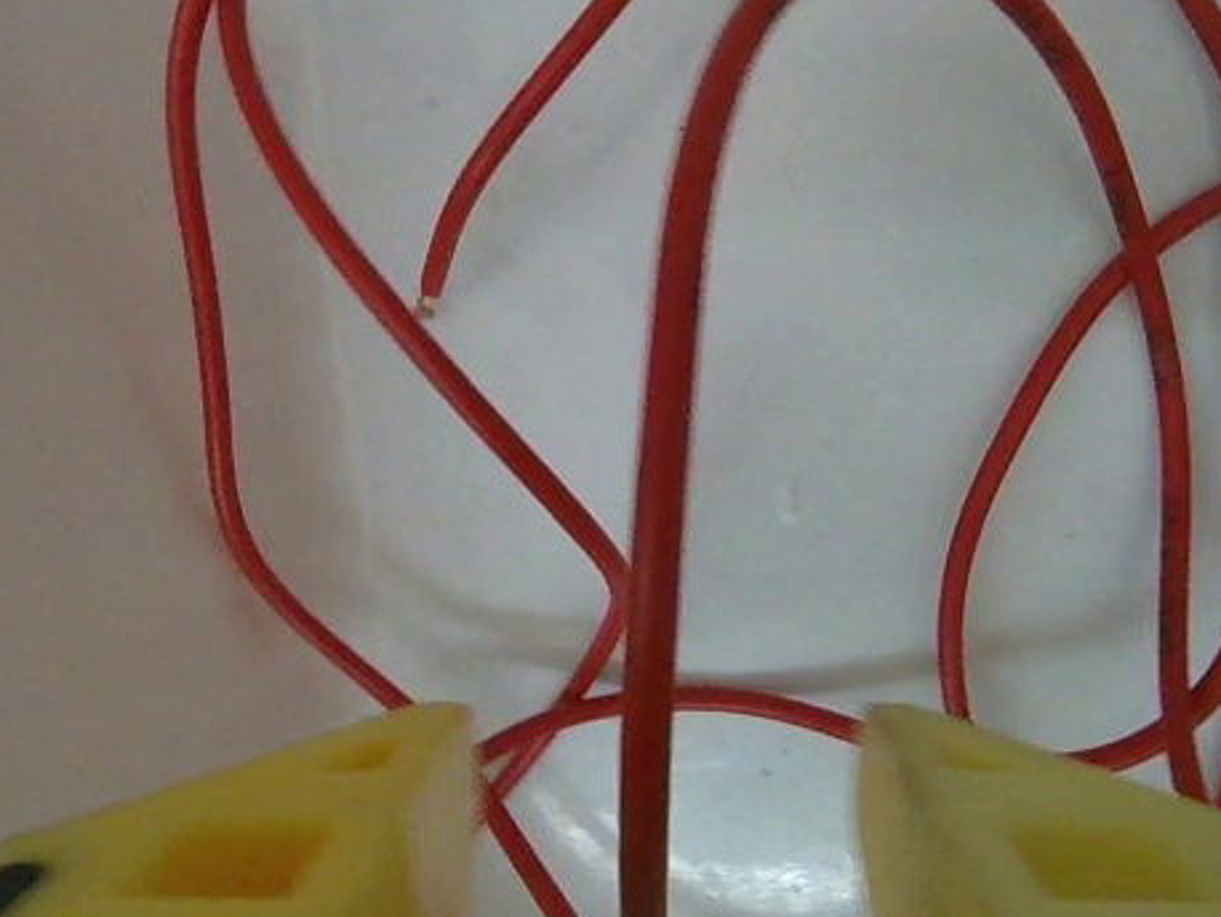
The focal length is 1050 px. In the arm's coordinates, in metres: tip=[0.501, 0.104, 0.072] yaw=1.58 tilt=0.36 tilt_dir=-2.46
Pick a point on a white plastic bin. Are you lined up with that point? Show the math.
White plastic bin: at (67, 649)
Where the gripper would land: (749, 567)
Gap right in the picture ≈ -0.070 m
Gap up in the picture ≈ -0.001 m
Picture right, in the arm's axes = (cos(yaw), sin(yaw)) = (cos(1.58), sin(1.58)) = (-0.009, 1.000)
Picture up, in the arm's axes = (-sin(yaw), cos(yaw)) = (-1.000, -0.009)
Move = gap right · picture right + gap up · picture up = -0.070 · (-0.009, 1.000) + (-0.001) · (-1.000, -0.009) = (0.002, -0.070) m
New position = tip + move = (0.501, 0.104) + (0.002, -0.070) = (0.503, 0.034) m
Distance to move = √(0.002² + (-0.070)²) = 0.070 m
Lined up (within 0.02 m)? 0.070 ≥ 0.02, so no
